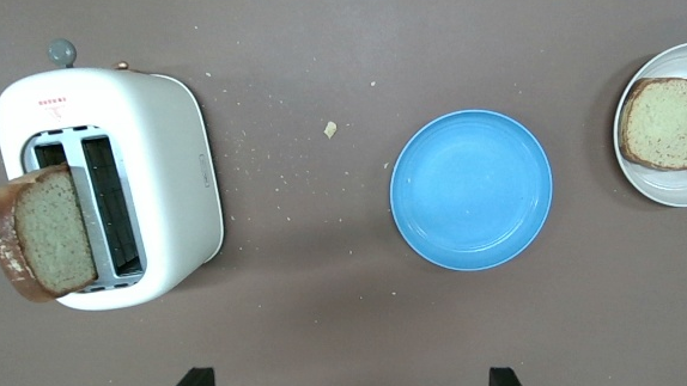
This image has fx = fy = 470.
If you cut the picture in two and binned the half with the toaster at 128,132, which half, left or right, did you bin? left
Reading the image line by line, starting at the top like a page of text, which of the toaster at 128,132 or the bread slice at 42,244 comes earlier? the toaster
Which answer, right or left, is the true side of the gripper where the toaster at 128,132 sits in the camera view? left
